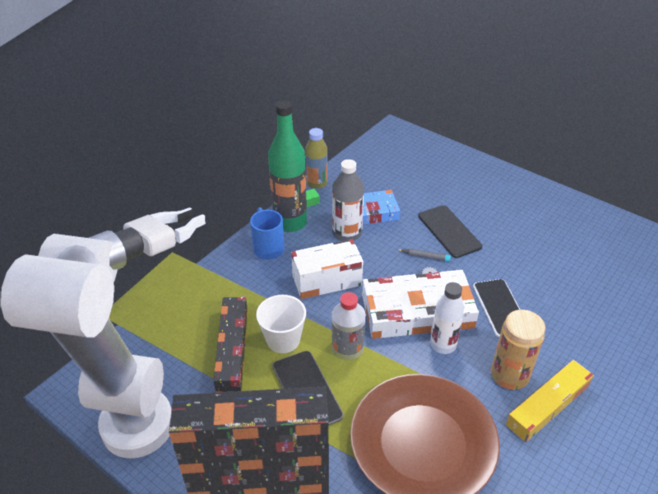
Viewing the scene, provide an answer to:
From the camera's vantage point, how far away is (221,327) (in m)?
1.247

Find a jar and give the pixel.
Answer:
[517,349]

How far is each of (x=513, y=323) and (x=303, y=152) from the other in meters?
0.550

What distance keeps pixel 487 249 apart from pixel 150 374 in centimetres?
76.6

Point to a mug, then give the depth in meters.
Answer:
(267,239), 1.392 meters

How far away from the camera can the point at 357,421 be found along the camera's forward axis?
44.28 inches

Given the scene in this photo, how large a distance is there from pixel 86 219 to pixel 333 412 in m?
1.837

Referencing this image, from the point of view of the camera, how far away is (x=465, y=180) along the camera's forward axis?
1.624 meters

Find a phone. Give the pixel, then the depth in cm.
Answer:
(450, 231), 148.2 cm

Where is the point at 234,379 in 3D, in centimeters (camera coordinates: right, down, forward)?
(-16.3, 22.8, 116.3)

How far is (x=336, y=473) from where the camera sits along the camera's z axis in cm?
108.3

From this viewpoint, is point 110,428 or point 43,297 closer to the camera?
point 43,297

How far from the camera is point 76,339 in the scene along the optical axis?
860 millimetres

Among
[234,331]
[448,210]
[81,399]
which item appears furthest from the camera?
[448,210]

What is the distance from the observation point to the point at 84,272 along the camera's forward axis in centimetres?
80.2

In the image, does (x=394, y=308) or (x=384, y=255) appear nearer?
(x=394, y=308)

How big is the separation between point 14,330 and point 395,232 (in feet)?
4.787

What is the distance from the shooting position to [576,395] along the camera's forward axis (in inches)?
46.36

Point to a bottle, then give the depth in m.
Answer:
(316, 160), 1.546 m

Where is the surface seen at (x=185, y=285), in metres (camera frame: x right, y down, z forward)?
(-0.292, 0.078, 1.378)

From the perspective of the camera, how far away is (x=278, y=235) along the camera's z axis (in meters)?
1.400
